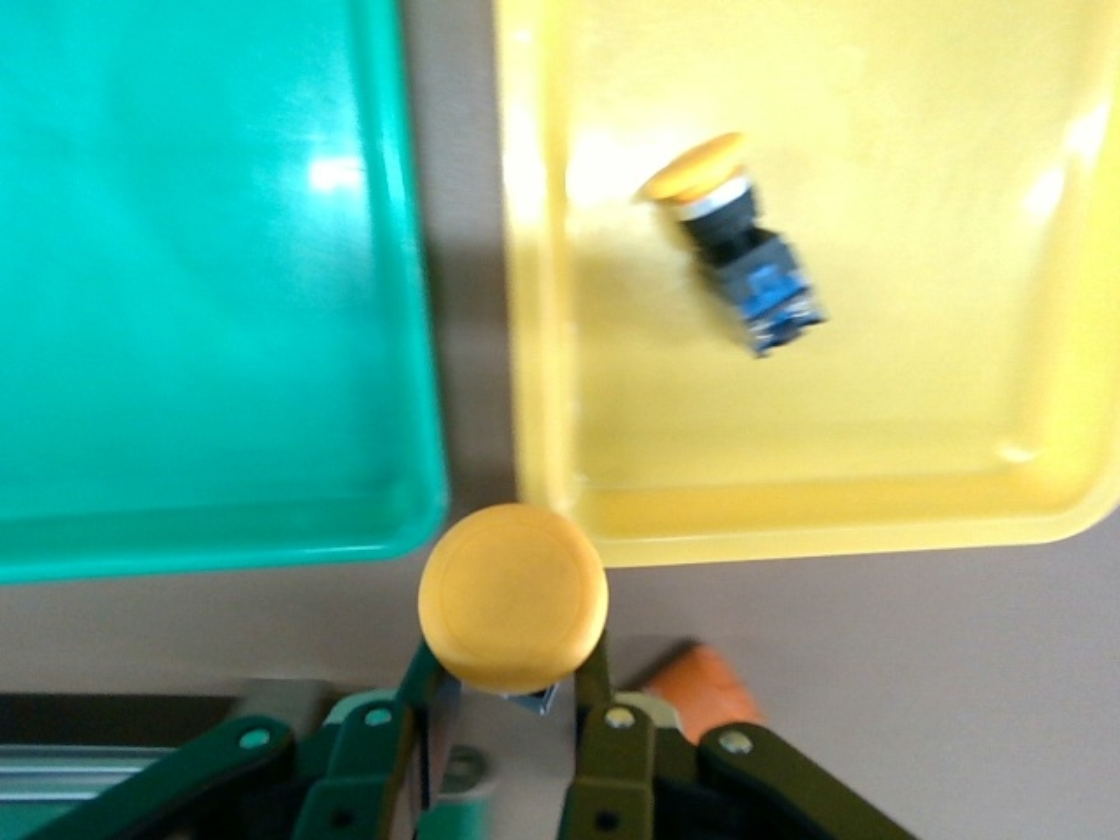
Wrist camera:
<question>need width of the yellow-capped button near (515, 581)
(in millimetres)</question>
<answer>33</answer>
